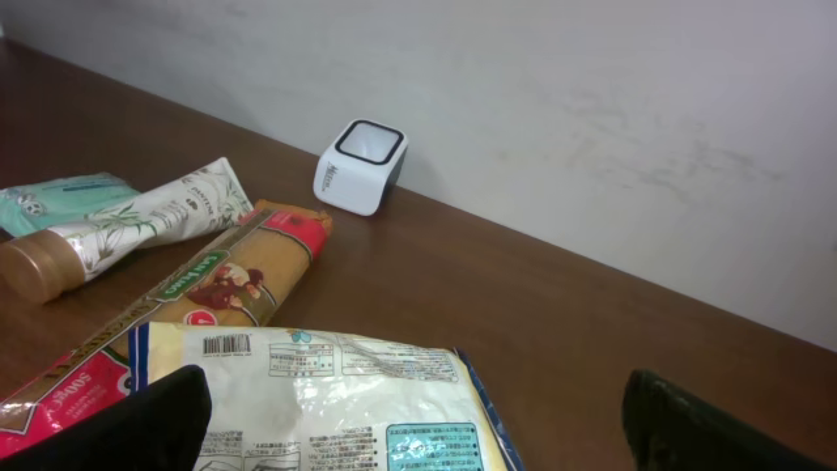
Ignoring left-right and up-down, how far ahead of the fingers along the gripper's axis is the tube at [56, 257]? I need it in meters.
Roughly 0.188m
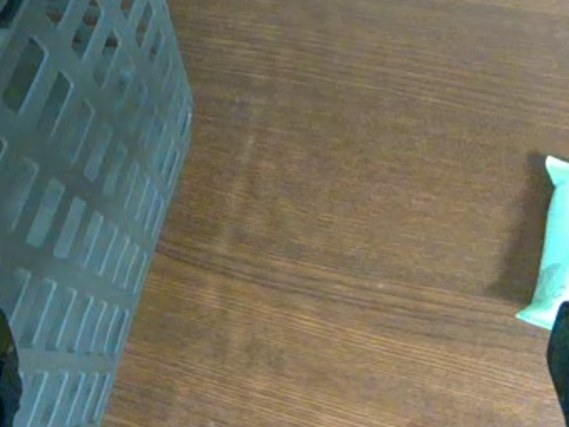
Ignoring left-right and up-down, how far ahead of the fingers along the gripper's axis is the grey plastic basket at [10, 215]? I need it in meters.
Roughly 0.082m
